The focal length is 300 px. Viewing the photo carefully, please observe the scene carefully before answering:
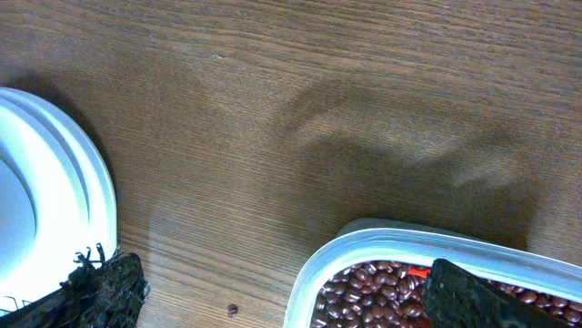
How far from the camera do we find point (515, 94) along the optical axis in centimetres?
16.8

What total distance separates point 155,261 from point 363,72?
0.21m

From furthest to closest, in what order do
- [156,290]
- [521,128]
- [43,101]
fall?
[156,290] > [43,101] > [521,128]

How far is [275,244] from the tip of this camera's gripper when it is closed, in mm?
119

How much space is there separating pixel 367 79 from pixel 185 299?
0.700 feet

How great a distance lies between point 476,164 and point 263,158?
133mm

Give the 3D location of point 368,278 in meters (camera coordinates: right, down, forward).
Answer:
(0.041, 0.059, 0.151)

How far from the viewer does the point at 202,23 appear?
18.7 cm

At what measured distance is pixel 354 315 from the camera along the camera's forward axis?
6.16 inches

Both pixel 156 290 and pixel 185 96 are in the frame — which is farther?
pixel 156 290

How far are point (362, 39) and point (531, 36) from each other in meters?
0.09

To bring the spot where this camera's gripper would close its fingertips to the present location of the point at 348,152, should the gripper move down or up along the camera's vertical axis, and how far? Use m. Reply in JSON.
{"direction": "up", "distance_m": 0.042}

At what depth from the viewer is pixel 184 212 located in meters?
0.22

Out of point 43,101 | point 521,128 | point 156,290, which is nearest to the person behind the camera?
point 521,128

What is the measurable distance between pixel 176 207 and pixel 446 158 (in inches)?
7.36

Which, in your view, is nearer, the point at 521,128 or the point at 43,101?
the point at 521,128

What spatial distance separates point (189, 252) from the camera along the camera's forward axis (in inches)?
8.82

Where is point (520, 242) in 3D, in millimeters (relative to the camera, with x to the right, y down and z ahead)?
(147, 50, 185)

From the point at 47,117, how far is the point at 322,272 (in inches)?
7.79

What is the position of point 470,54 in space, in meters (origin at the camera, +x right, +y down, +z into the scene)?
(0.104, -0.062, 0.167)

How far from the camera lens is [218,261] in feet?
0.73

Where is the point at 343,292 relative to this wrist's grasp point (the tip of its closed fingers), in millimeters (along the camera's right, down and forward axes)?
(28, 31, 56)

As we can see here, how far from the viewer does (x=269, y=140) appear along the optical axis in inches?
7.71

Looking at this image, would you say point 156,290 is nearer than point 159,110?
No

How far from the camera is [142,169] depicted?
0.21m

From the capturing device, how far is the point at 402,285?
15.2cm

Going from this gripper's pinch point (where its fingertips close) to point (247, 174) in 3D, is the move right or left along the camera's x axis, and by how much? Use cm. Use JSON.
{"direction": "left", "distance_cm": 2.8}
